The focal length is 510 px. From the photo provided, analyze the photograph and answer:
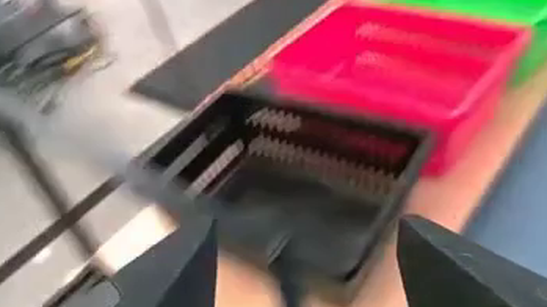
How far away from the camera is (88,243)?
1.134ft

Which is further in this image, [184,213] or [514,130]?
[514,130]

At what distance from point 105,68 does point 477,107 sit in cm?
255.0

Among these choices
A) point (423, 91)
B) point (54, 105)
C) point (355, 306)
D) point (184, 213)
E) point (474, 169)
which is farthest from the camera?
point (54, 105)

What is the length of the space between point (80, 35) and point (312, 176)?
2911 mm

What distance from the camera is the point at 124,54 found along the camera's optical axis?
2702mm

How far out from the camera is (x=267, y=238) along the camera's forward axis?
15.4 centimetres

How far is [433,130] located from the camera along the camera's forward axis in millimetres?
296

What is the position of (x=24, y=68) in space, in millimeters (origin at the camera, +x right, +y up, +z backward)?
(-1365, 467, -2731)

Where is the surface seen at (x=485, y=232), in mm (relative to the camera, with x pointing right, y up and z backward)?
(150, -56, -362)

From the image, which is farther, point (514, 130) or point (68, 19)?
point (68, 19)

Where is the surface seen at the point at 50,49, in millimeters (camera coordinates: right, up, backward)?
(-1268, 593, -2848)

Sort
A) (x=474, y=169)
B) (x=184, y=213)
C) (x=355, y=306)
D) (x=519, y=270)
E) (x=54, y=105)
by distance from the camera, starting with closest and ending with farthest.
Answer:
(x=519, y=270)
(x=184, y=213)
(x=355, y=306)
(x=474, y=169)
(x=54, y=105)

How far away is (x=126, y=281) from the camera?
0.075 metres

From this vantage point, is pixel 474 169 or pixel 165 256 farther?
pixel 474 169

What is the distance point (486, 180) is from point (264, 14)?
2523 mm

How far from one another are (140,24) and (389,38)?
2.774 m

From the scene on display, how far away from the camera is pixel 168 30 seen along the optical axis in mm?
2823

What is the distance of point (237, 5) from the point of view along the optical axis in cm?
291.7

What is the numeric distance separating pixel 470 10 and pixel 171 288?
1.617 feet

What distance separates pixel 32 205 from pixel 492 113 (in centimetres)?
185.1

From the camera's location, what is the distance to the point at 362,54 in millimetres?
442

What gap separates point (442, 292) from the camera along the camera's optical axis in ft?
0.281
